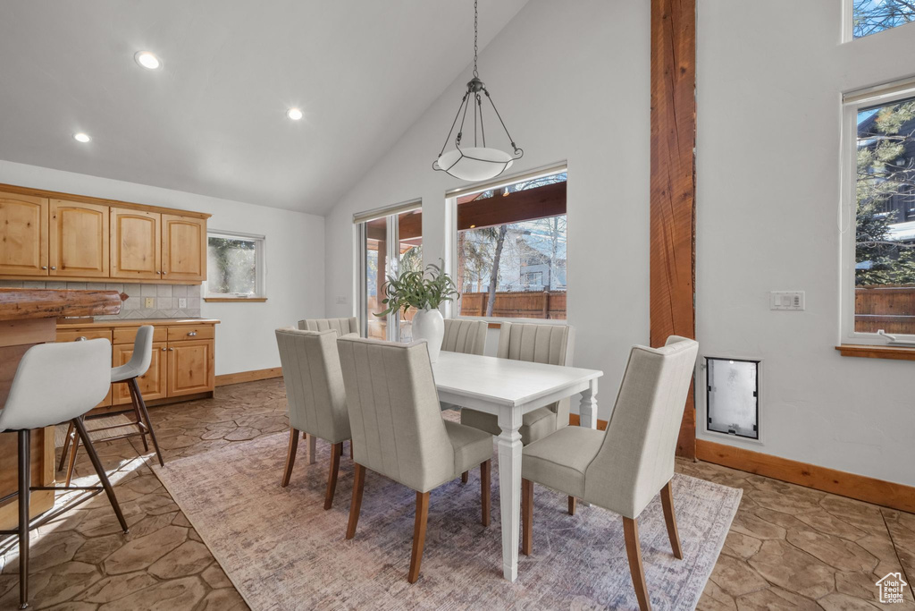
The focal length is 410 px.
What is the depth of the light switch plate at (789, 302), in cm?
239.5
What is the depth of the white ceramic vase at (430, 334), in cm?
242.2
